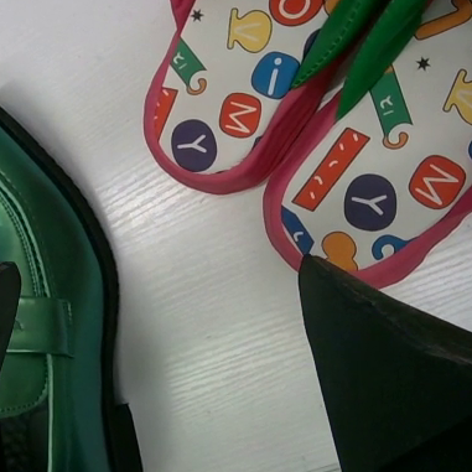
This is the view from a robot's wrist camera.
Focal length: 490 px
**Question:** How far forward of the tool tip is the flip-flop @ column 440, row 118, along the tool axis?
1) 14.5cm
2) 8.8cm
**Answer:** 2) 8.8cm

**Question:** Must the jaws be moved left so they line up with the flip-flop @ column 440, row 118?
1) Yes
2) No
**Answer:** 2) No

